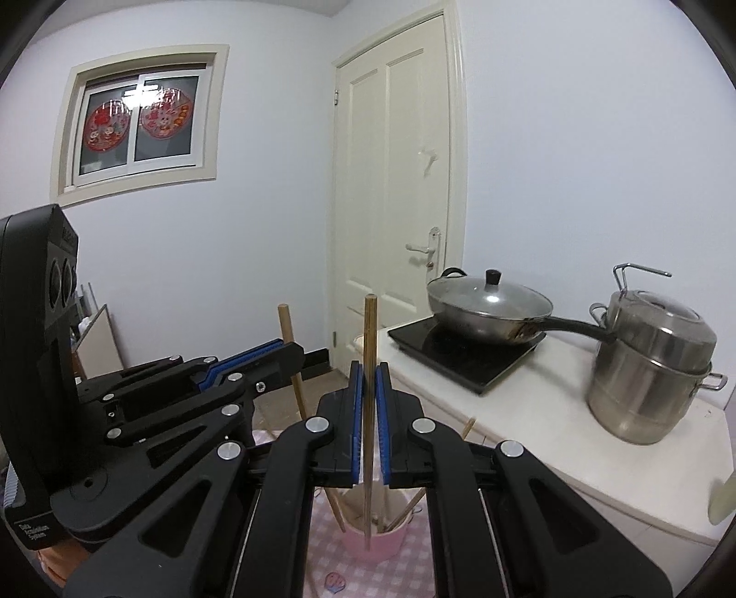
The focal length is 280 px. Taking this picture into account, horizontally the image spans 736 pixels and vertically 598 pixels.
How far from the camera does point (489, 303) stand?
2.023 ft

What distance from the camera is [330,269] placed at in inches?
69.65

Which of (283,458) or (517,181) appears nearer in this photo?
(283,458)

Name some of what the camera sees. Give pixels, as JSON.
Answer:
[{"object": "cup", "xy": [374, 543]}, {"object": "steel stockpot", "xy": [653, 368]}]

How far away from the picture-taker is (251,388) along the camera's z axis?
11.5cm

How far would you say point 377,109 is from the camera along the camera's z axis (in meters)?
1.158

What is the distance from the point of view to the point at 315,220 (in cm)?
166.7

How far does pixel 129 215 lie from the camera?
103.5cm

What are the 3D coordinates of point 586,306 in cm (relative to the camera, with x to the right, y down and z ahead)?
(62.7, 1.8, 63.6)

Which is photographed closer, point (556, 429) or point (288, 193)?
point (556, 429)

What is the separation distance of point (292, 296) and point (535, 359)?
142.6 centimetres

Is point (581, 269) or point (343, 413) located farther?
point (581, 269)

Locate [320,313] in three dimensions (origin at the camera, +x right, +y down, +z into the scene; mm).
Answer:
(-310, 88, 1872)

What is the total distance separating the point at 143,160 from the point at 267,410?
1.597 m

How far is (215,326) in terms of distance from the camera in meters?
1.484

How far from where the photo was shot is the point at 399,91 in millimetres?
1021

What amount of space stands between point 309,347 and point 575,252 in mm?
1655

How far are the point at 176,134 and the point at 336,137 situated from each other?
945 millimetres
